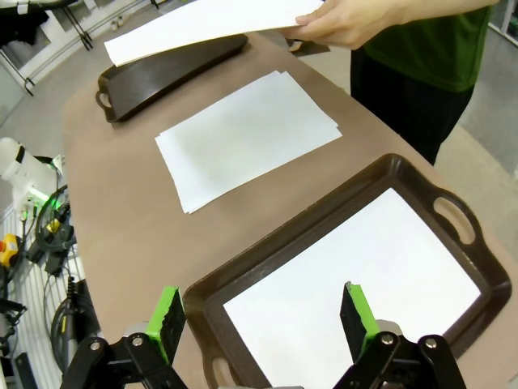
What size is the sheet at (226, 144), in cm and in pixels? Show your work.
Real span ≈ 29.6 cm
Endpoints: (171, 173), (312, 101)
Span in the image = √((312 − 171)² + (173 − 101)²) = 158 px
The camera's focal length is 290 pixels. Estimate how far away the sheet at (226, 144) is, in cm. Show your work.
Depth = focal length × real span ÷ span in the image = 290 × 29.6 ÷ 158 = 54.3 cm
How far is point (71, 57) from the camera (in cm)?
331.2
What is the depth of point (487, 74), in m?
1.528
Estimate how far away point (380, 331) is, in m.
0.093
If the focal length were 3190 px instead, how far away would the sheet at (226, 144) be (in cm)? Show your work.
Depth = focal length × real span ÷ span in the image = 3190 × 29.6 ÷ 158 = 597.6 cm
